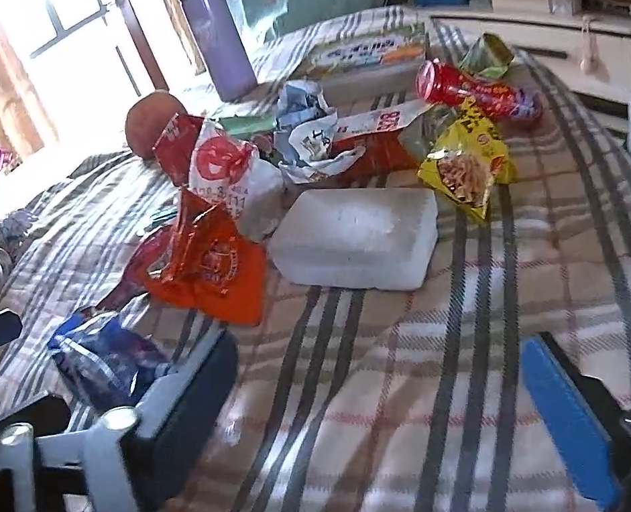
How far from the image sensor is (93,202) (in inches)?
18.02

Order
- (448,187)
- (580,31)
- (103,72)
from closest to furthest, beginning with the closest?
1. (448,187)
2. (580,31)
3. (103,72)

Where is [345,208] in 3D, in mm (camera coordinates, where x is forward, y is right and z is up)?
(217, 16, 25)

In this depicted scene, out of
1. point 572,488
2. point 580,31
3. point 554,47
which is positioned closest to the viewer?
point 572,488

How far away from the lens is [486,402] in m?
0.143

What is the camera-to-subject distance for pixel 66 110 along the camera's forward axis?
281.8 centimetres

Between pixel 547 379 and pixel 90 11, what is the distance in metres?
3.747

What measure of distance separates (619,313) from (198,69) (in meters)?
2.452

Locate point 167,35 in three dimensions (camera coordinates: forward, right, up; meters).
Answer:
(2.056, -0.913, 1.245)

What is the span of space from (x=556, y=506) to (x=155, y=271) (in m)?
0.233

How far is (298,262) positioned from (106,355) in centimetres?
11.2

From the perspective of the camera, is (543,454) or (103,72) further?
(103,72)

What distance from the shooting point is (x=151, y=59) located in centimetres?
211.0

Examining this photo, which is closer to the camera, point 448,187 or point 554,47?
point 448,187

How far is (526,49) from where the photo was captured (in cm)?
107.2

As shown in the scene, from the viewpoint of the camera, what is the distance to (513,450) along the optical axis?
12.5 cm

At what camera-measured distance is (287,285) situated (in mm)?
234

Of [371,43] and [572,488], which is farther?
[371,43]

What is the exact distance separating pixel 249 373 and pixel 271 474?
0.056 m

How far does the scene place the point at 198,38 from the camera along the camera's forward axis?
501 millimetres

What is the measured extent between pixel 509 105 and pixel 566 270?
0.131m

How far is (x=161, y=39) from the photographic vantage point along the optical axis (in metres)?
2.071

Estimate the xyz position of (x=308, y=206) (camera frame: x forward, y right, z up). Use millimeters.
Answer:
(230, -4, 27)
